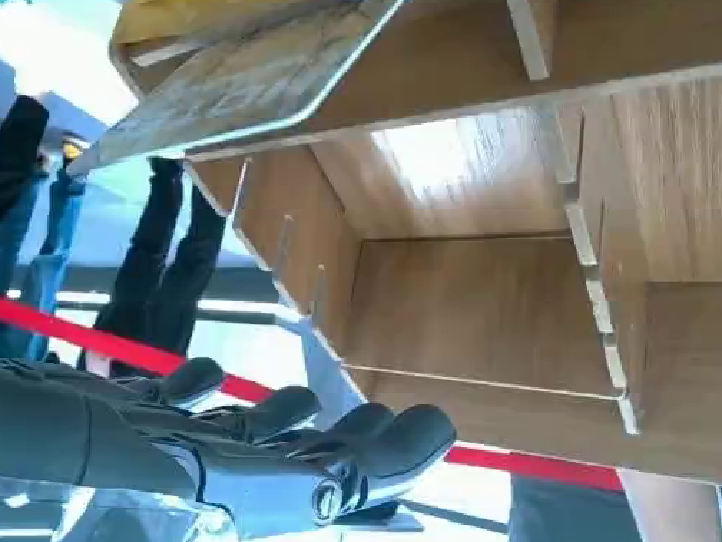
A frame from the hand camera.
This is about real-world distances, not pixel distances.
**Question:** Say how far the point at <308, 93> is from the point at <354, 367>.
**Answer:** about 16.2cm

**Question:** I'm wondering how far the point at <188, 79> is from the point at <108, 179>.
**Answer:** about 280.1cm

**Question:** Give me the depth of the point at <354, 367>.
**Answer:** about 23.4cm

